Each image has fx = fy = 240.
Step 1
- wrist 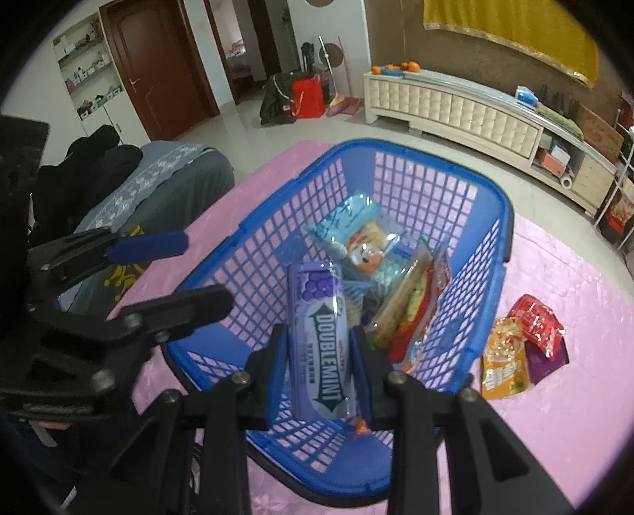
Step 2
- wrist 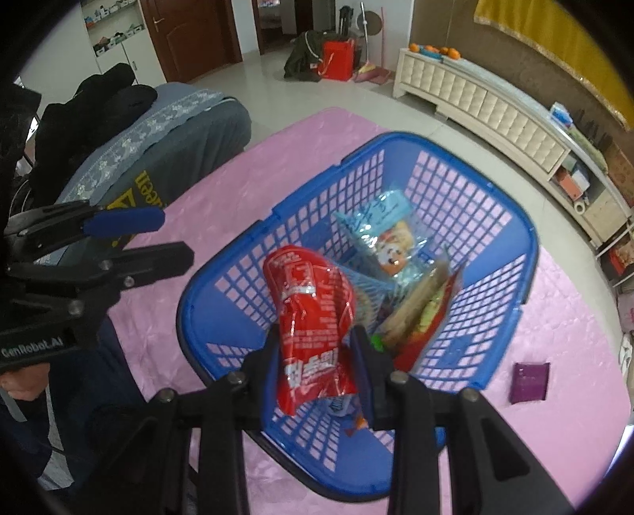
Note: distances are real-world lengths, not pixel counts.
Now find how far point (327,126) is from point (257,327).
38.2 cm
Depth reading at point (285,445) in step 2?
9.8 cm
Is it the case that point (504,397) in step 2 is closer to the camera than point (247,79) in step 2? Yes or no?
yes
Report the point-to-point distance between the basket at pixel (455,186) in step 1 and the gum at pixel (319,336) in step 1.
19.1 cm
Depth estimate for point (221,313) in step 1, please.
10.3 cm
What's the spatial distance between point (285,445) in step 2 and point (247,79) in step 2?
230.9 cm
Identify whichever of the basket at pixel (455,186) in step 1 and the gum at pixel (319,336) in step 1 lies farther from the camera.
the basket
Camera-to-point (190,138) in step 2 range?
48.6 cm
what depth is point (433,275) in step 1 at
18.5 cm
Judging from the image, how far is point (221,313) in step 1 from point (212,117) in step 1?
304.1 cm
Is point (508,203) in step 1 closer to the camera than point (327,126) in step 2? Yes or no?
yes
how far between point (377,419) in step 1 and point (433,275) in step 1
14.8 cm
